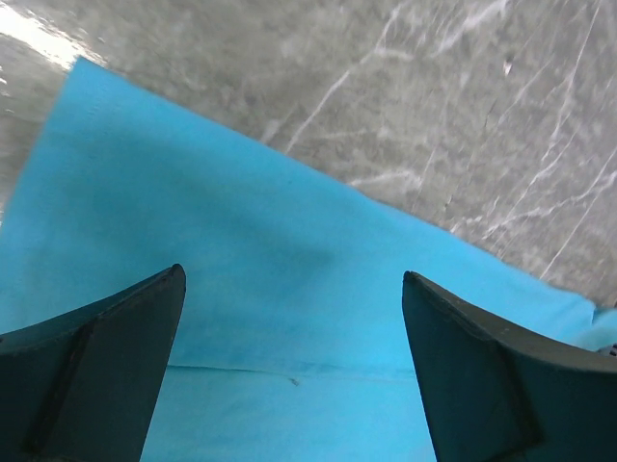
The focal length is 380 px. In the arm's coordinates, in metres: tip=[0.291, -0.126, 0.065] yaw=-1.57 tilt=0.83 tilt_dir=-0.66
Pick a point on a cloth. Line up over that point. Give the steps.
Cloth: pixel (290, 368)
Spot straight below the gripper: (240, 246)
Error right in the image: about 0.030 m
Error up in the image: about -0.084 m
Image right, in the arm's axes = (cos(yaw), sin(yaw)) = (cos(-1.57), sin(-1.57)) = (0.001, -1.000)
Image up, in the arm's axes = (-sin(yaw), cos(yaw)) = (1.000, 0.001)
Move = error right * image right + error up * image up = 0.030 * (0.001, -1.000) + (-0.084) * (1.000, 0.001) = (-0.084, -0.030) m
Goal = tip + move = (0.291, -0.126) + (-0.084, -0.030) = (0.207, -0.156) m
Distance to move = sqrt((-0.084)^2 + (-0.030)^2) = 0.089 m
Lined up before the move (within 0.02 m)? 0.089 >= 0.02, so no
